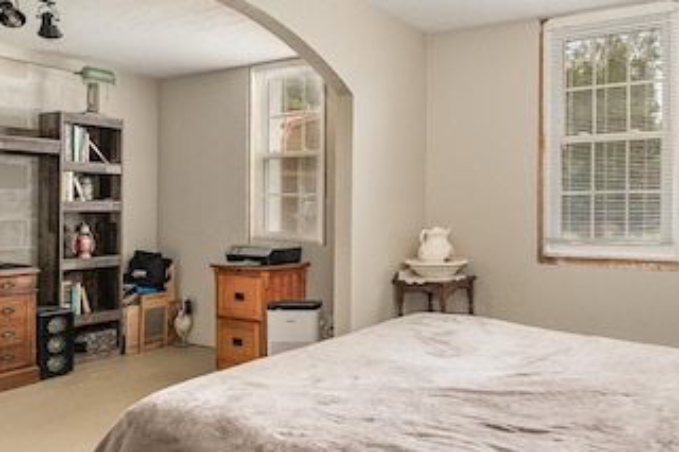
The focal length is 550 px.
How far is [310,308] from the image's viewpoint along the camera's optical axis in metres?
4.17

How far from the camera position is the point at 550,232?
11.8ft

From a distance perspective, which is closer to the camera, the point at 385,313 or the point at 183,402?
the point at 183,402

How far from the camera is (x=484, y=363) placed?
199 centimetres

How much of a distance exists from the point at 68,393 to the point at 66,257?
134cm

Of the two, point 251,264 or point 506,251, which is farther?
point 251,264

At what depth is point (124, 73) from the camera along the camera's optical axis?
5.98m

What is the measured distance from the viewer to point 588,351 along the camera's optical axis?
203 cm

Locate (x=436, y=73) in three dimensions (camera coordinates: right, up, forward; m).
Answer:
(0.76, 1.16, 4.12)

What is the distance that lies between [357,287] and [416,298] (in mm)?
669

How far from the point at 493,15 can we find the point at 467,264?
5.79ft

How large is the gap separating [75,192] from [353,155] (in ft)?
10.1

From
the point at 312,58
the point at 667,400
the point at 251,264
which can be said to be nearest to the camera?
the point at 667,400

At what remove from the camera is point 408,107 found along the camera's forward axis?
4.02 m

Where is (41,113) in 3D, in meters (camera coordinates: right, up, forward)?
(-2.44, 0.98, 5.53)

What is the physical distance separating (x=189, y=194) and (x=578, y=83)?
3.95 m

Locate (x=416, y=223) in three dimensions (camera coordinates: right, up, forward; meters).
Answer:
(0.61, 0.02, 4.14)

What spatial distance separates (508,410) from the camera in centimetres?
150

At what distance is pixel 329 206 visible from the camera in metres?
4.96

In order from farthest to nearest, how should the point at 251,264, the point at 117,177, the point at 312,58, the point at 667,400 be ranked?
the point at 117,177
the point at 251,264
the point at 312,58
the point at 667,400

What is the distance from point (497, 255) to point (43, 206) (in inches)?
155

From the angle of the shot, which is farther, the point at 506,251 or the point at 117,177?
the point at 117,177

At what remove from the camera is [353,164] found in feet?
11.7
